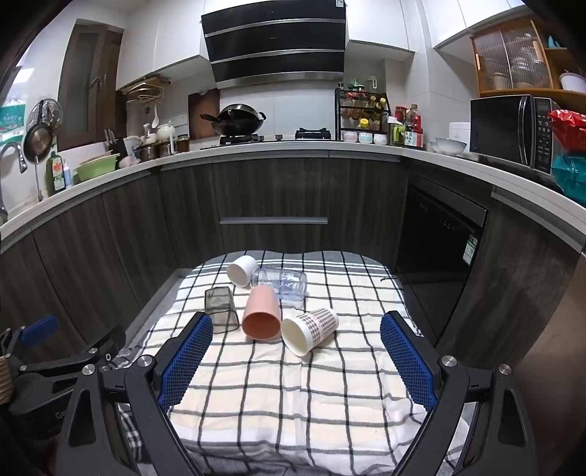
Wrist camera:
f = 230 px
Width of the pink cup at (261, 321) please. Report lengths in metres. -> I'd say 0.066 m.
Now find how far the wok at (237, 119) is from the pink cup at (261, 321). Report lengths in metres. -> About 1.135 m.
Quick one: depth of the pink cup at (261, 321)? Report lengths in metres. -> Maybe 0.420 m.
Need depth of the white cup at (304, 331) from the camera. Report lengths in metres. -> I'd estimate 0.352 m.
